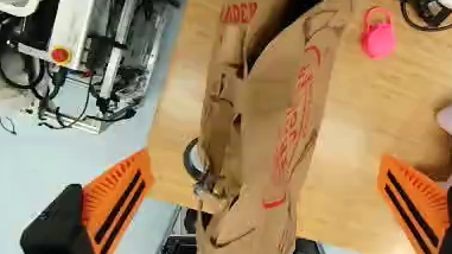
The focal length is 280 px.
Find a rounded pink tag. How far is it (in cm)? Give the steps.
Location: (377, 39)
Opposite edges: (377, 6), (377, 57)
Apparent size = 57 - 6 = 51 px
True size ≈ 8.7 cm
Distance = focal length * true size / apparent size = 280 * 8.7 / 51 = 47.8 cm
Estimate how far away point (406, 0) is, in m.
0.452
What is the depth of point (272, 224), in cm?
29.9
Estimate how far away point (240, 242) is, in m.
0.220
